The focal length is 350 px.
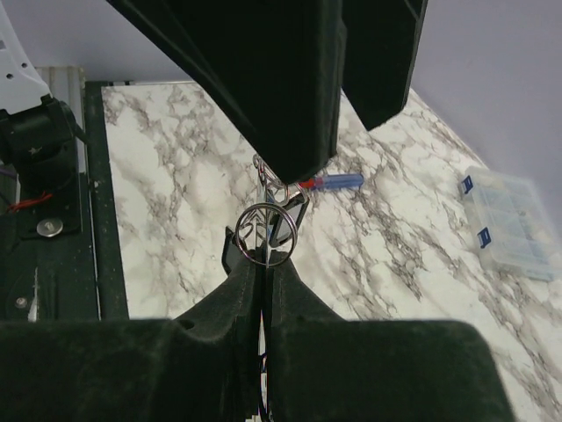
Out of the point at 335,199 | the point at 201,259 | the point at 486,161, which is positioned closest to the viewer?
the point at 201,259

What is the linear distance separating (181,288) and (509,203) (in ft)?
1.84

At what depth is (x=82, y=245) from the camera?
17.52 inches

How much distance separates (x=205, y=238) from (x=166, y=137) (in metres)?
0.22

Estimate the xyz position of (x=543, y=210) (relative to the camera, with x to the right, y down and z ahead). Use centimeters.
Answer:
(45.9, -0.5, 60.1)

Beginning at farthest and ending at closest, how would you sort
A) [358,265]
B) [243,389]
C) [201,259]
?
[358,265] > [201,259] > [243,389]

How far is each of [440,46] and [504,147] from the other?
0.28 m

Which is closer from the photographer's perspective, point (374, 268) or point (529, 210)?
point (374, 268)

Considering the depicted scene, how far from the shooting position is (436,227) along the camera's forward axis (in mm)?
584

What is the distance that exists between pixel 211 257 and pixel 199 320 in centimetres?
40.5

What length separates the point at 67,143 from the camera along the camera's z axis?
0.46 meters

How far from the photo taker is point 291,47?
0.06m

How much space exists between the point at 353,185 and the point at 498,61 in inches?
15.61

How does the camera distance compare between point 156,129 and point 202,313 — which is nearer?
point 202,313

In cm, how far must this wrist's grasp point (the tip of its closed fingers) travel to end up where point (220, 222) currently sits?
36.7

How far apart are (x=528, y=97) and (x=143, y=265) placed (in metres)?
0.72

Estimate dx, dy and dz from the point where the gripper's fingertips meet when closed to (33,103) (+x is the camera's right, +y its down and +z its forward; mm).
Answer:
(-267, -140, 222)

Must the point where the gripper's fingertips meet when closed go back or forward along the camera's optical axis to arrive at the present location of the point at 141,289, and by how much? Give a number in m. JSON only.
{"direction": "forward", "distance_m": 0.276}

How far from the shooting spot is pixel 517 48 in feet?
2.07

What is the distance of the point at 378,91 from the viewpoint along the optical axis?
4.34 inches

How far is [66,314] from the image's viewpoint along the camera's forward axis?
391 mm

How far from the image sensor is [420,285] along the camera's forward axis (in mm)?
505

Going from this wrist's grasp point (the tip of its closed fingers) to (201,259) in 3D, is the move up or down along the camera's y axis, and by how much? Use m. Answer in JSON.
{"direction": "down", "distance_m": 0.043}

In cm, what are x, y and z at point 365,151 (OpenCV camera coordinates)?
(16.0, -12.1, 67.1)

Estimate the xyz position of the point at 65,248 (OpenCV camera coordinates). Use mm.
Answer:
(-280, 45, 437)

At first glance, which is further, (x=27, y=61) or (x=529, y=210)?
(x=529, y=210)

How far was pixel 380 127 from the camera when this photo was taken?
730mm
